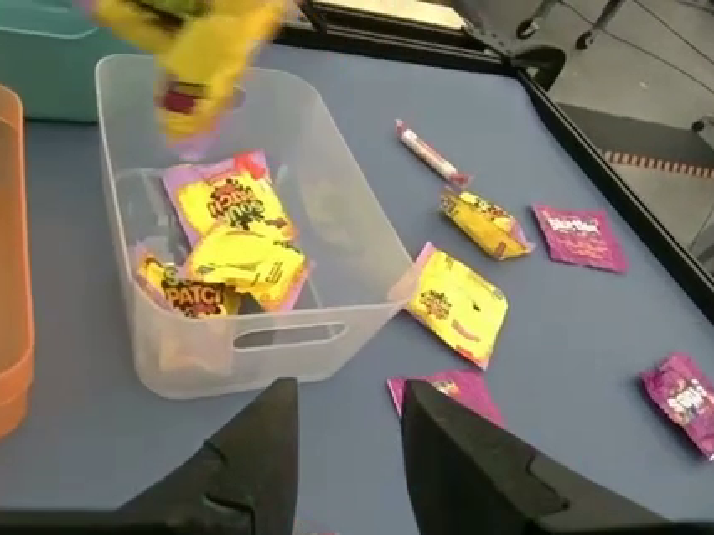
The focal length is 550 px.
Q: After turning the printed photo 360 degrees, which side of the yellow square packet @ (x=242, y=259) is the magenta packet @ (x=681, y=391) on, right or left?
A: right
Q: Suppose the yellow square packet @ (x=242, y=259) stays put and the magenta packet @ (x=681, y=391) gets nudged away from it. Seen from the camera, does the magenta packet @ (x=681, y=391) slide right or left?
A: right
Q: If you convert top-origin pixel y to y-up coordinates using y' = height - y, which has the smaller y', the magenta packet @ (x=681, y=391) or the yellow square packet @ (x=242, y=259)?
A: the magenta packet
